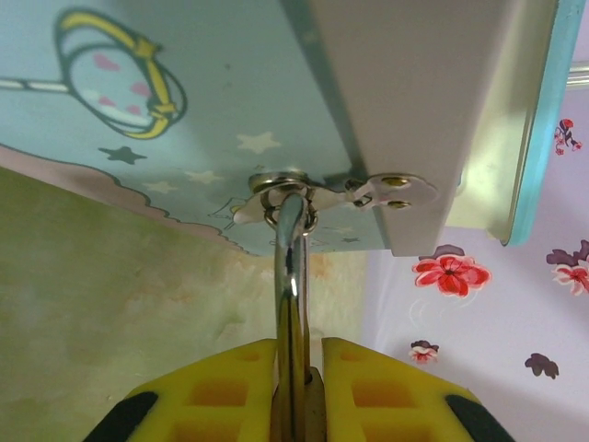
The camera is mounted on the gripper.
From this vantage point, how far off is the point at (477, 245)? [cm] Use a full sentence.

From where the picture was taken, the point at (477, 245) is about 61.3 centimetres away.

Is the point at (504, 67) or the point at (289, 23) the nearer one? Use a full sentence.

Of the point at (504, 67) and the point at (289, 23), the one in front from the camera's view is the point at (289, 23).

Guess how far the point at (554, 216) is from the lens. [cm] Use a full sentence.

In camera coordinates, the point at (554, 216) has a depth of 59.2 centimetres.

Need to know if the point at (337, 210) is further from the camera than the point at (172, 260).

No.

